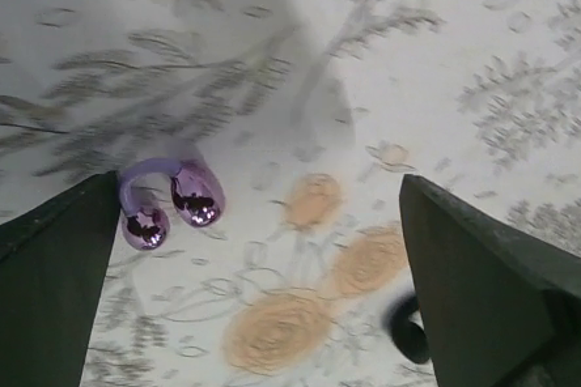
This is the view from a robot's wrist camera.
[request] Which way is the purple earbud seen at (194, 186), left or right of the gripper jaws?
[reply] Left.
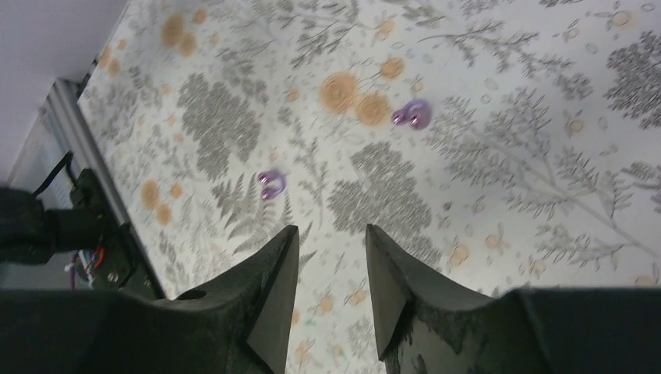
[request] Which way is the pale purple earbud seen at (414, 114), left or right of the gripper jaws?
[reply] Right.
